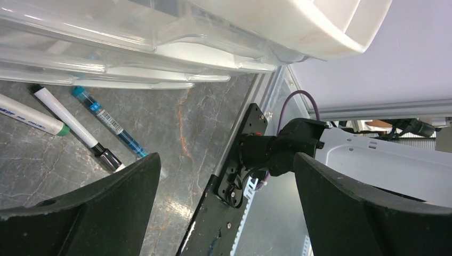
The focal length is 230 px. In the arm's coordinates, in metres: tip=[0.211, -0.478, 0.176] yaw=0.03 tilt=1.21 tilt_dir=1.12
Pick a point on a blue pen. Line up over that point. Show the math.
Blue pen: at (109, 122)
Going straight down, the gripper lands at: (115, 155)
Gap right in the picture ≈ -0.007 m
Gap up in the picture ≈ 0.035 m
Picture right, in the arm's axes = (cos(yaw), sin(yaw)) = (cos(0.03), sin(0.03)) = (1.000, 0.030)
Picture up, in the arm's axes = (-sin(yaw), cos(yaw)) = (-0.030, 1.000)
Move = gap right × picture right + gap up × picture up = -0.007 × (1.000, 0.030) + 0.035 × (-0.030, 1.000) = (-0.008, 0.035) m
Target = tip + move = (0.211, -0.478) + (-0.008, 0.035) = (0.203, -0.443) m
Distance to move = √((-0.008)² + 0.035²) = 0.036 m
Lined up to begin with (within 0.02 m)? 0.036 ≥ 0.02, so no
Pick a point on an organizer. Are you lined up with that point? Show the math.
Organizer: at (160, 43)
Going straight down, the gripper lands at: (115, 155)
Gap right in the picture ≈ -0.041 m (measured in the arm's xy plane; from this camera angle, the point appears right of the landing spot)
Gap up in the picture ≈ 0.067 m
Picture right, in the arm's axes = (cos(yaw), sin(yaw)) = (cos(0.03), sin(0.03)) = (1.000, 0.030)
Picture up, in the arm's axes = (-sin(yaw), cos(yaw)) = (-0.030, 1.000)
Move = gap right × picture right + gap up × picture up = -0.041 × (1.000, 0.030) + 0.067 × (-0.030, 1.000) = (-0.043, 0.066) m
Target = tip + move = (0.211, -0.478) + (-0.043, 0.066) = (0.168, -0.412) m
Distance to move = √((-0.043)² + 0.066²) = 0.079 m
Lined up (within 0.02 m)? 0.079 ≥ 0.02, so no
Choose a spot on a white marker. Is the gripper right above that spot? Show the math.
White marker: at (67, 118)
Going straight down, the gripper lands at: (115, 155)
Gap right in the picture ≈ -0.046 m
Gap up in the picture ≈ 0.036 m
Picture right, in the arm's axes = (cos(yaw), sin(yaw)) = (cos(0.03), sin(0.03)) = (1.000, 0.030)
Picture up, in the arm's axes = (-sin(yaw), cos(yaw)) = (-0.030, 1.000)
Move = gap right × picture right + gap up × picture up = -0.046 × (1.000, 0.030) + 0.036 × (-0.030, 1.000) = (-0.047, 0.035) m
Target = tip + move = (0.211, -0.478) + (-0.047, 0.035) = (0.164, -0.443) m
Distance to move = √((-0.047)² + 0.035²) = 0.059 m
Lined up (within 0.02 m)? 0.059 ≥ 0.02, so no
